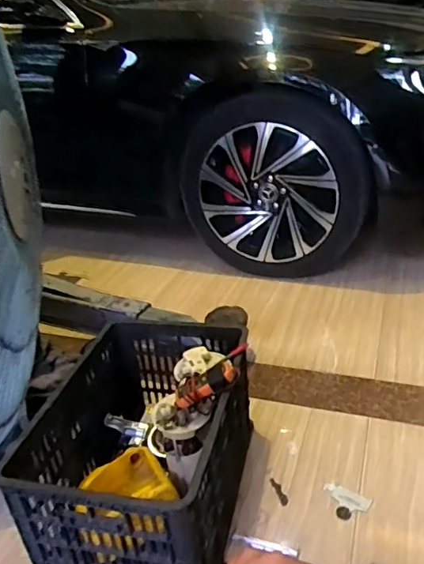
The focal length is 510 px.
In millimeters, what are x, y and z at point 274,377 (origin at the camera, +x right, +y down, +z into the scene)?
(174, 264, 1416)

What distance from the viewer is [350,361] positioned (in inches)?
57.43

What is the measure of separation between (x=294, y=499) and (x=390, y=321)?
2.453 ft

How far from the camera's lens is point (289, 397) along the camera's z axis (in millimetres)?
1343

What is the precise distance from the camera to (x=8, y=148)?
40.9cm

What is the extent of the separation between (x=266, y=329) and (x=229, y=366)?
66.5 centimetres

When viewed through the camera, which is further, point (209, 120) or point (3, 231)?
point (209, 120)

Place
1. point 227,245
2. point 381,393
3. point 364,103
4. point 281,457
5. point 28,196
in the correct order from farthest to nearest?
point 227,245 > point 364,103 > point 381,393 > point 281,457 > point 28,196

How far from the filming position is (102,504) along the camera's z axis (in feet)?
2.562

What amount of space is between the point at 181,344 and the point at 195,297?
0.699 metres

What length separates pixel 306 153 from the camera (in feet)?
5.663

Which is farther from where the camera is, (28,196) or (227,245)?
(227,245)

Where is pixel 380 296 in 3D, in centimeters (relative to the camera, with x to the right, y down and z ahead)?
(58.2, 4.9, 174.9)

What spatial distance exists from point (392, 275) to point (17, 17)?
5.655 ft

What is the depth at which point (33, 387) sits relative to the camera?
3.562ft

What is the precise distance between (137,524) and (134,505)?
0.039 metres

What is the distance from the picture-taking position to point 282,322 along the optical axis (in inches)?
65.59

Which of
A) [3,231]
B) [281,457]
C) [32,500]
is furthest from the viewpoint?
[281,457]

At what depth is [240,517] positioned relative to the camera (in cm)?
106.4

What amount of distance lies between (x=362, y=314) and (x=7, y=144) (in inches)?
56.45

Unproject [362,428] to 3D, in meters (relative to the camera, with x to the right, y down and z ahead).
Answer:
(0.357, 0.346, 1.218)

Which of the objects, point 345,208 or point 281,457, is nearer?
point 281,457

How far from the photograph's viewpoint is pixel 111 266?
2165mm
